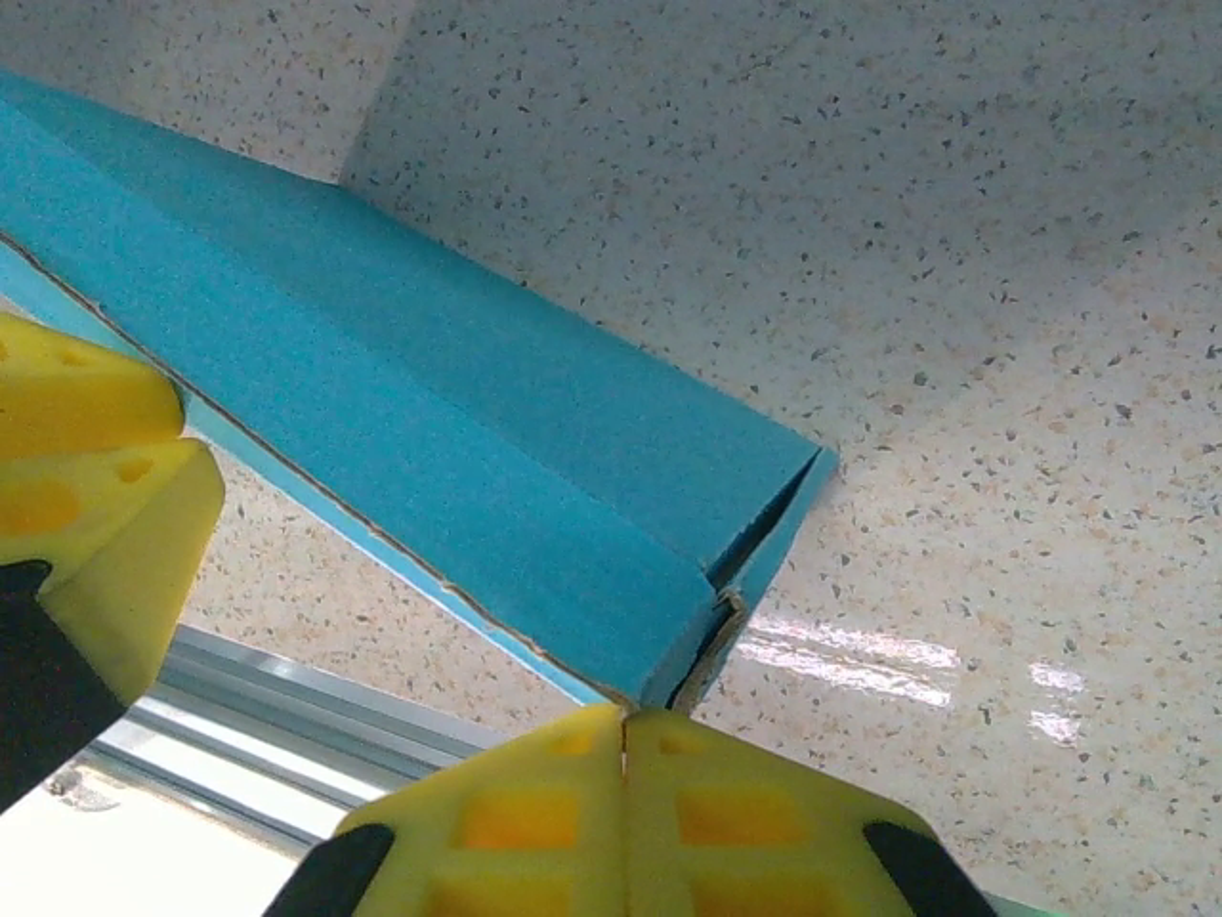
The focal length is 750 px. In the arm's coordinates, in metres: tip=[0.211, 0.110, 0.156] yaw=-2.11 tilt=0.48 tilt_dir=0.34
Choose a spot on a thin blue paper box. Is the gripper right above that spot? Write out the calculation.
Thin blue paper box: pixel (596, 507)
Where the gripper would land: (801, 505)
Error right in the picture ≈ -0.011 m
Error up in the picture ≈ 0.026 m
Picture right, in the arm's axes = (cos(yaw), sin(yaw)) = (cos(-2.11), sin(-2.11)) = (-0.513, -0.858)
Picture up, in the arm's axes = (-sin(yaw), cos(yaw)) = (0.858, -0.513)
Move = error right × picture right + error up × picture up = -0.011 × (-0.513, -0.858) + 0.026 × (0.858, -0.513) = (0.028, -0.004) m
Goal = tip + move = (0.211, 0.110) + (0.028, -0.004) = (0.239, 0.106) m
Length of the move = √(0.028² + (-0.004)²) = 0.028 m
Lined up (within 0.02 m)? 0.028 ≥ 0.02, so no
